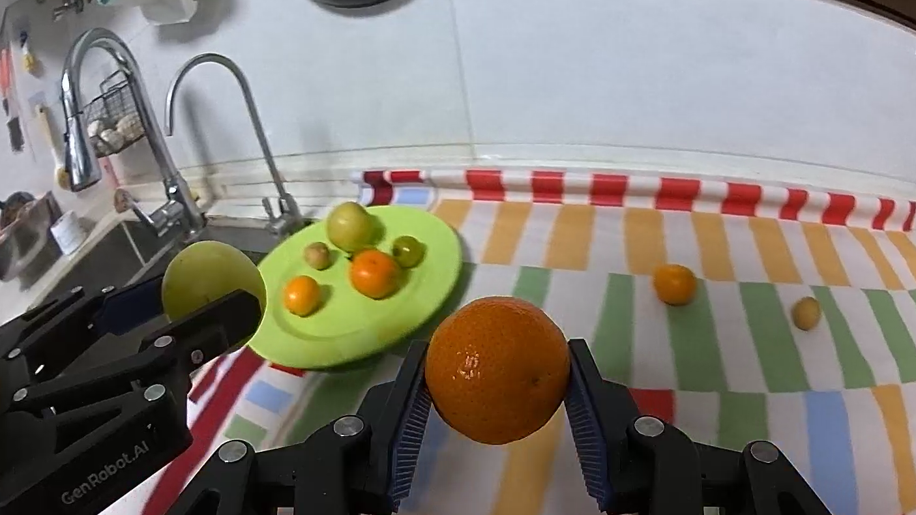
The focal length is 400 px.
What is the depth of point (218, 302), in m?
0.123
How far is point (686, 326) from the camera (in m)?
0.276
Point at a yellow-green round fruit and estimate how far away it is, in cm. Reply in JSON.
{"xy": [203, 271], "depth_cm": 13.1}
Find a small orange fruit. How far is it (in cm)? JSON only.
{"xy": [674, 283], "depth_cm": 28.5}
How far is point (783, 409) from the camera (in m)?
0.201
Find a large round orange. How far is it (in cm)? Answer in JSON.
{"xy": [497, 359], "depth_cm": 9.1}
